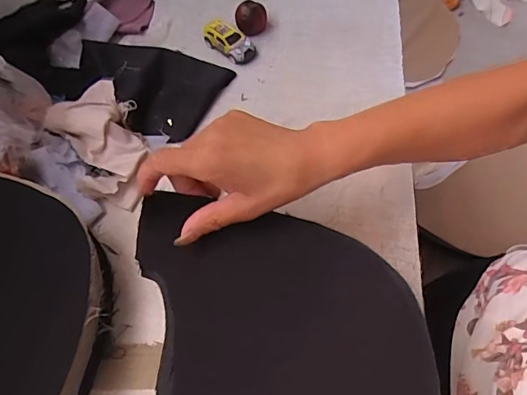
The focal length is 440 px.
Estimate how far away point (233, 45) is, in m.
0.484
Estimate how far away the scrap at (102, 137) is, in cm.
44.2
